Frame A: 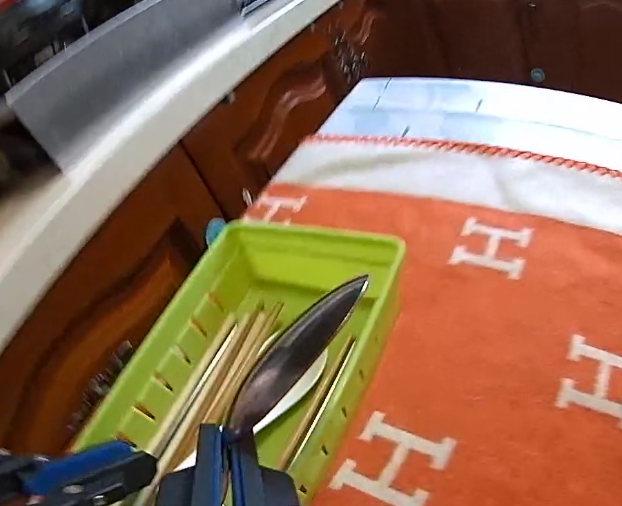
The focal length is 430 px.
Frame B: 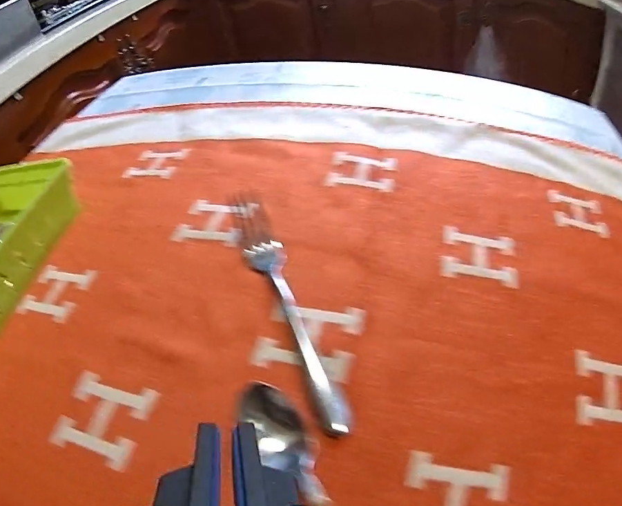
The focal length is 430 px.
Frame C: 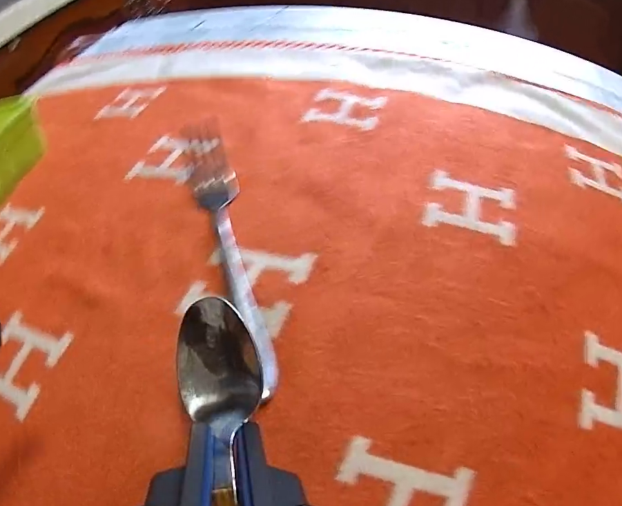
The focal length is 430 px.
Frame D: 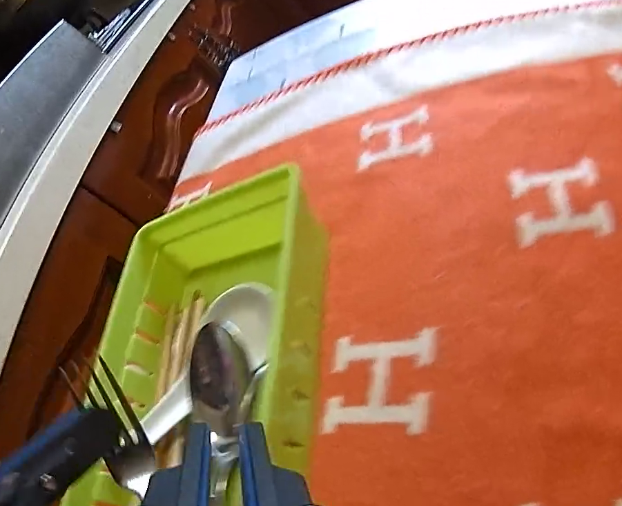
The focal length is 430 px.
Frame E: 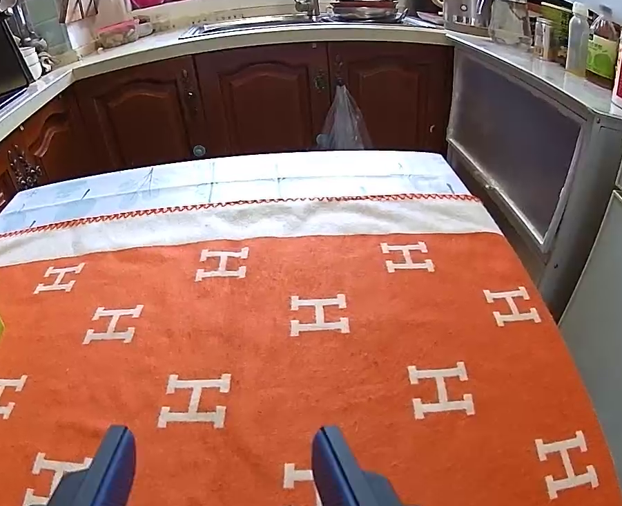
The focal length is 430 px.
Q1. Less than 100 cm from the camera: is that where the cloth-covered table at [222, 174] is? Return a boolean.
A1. True

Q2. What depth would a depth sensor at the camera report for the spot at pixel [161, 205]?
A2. 48.8 cm

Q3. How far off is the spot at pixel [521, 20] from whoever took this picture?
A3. 94.6 cm

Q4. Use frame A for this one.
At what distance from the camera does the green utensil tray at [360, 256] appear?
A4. 23.4 cm

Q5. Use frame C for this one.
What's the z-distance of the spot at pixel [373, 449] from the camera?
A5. 13.2 cm

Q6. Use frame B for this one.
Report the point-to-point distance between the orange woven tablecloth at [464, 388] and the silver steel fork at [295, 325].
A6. 9.2 cm

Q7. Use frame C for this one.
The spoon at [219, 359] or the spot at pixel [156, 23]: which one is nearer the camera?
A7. The spoon at [219, 359]

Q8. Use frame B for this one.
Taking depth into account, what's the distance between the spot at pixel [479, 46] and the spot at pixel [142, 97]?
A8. 89.0 cm

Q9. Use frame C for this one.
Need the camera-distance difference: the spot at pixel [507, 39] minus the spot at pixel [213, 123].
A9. 11.6 cm

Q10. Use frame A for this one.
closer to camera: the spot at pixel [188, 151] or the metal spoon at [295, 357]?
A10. The metal spoon at [295, 357]

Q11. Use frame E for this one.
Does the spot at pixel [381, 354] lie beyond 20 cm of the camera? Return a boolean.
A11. True

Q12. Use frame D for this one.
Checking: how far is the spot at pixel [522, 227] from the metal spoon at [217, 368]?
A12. 15.5 cm

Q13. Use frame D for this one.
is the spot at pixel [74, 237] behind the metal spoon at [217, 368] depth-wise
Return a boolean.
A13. True

